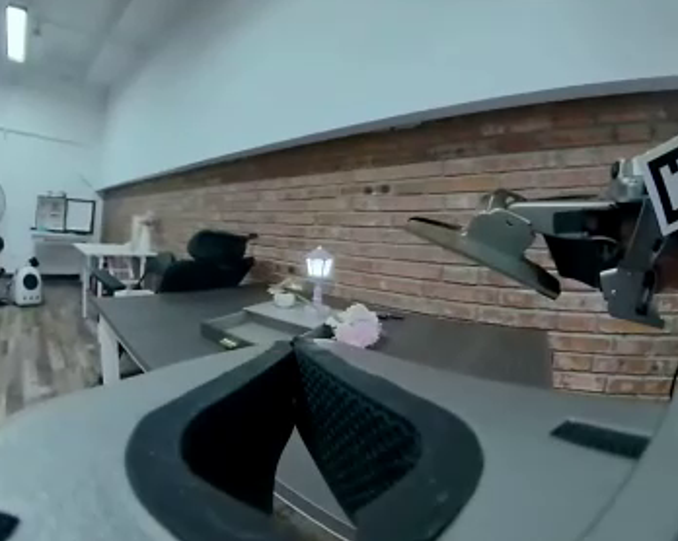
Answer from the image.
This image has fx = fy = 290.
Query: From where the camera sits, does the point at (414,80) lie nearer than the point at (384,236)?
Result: Yes
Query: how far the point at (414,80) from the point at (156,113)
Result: 7.2ft
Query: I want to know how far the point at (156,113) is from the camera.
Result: 6.3ft
